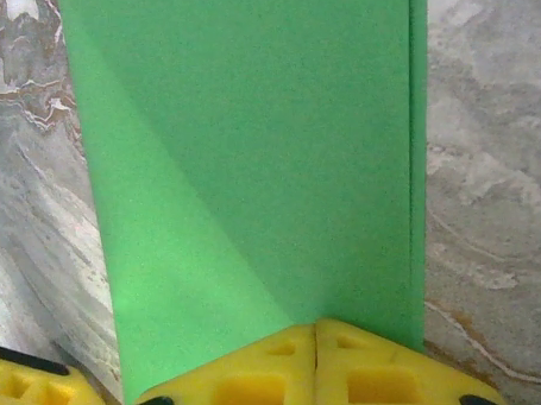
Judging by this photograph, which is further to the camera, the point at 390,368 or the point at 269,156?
the point at 269,156

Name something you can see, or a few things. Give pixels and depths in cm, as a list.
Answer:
- paper (251,99): 9.2 cm

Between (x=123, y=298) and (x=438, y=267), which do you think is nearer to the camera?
(x=438, y=267)

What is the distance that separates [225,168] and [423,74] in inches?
1.92

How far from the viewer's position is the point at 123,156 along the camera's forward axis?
0.13 metres

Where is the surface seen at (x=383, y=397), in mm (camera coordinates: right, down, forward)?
(18, 31, 74)

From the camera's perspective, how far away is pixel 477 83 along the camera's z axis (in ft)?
0.21

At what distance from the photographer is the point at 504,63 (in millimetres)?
61

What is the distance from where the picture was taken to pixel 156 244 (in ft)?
0.42

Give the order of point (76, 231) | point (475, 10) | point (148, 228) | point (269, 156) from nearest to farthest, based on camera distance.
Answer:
point (475, 10), point (269, 156), point (148, 228), point (76, 231)

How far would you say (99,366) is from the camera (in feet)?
0.57

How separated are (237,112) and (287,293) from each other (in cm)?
3.9

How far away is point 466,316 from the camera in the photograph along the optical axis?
74 mm

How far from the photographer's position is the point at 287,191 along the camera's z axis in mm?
92

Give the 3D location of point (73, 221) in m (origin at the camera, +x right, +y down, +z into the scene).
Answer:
(-0.065, 0.006, 0.159)

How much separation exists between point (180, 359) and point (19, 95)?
105 millimetres

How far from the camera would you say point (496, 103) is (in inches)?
2.47
